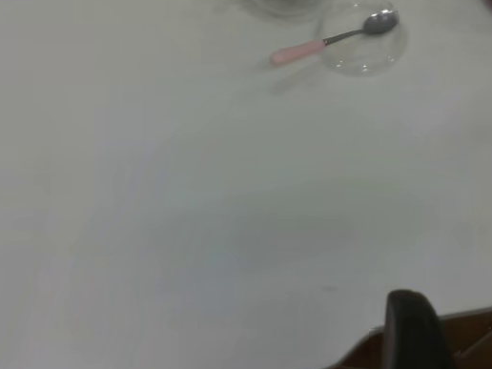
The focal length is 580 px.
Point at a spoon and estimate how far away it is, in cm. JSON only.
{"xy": [382, 22], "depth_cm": 57.5}
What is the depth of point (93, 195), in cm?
52.7
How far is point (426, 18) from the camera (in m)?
0.580
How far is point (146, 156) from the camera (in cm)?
54.0
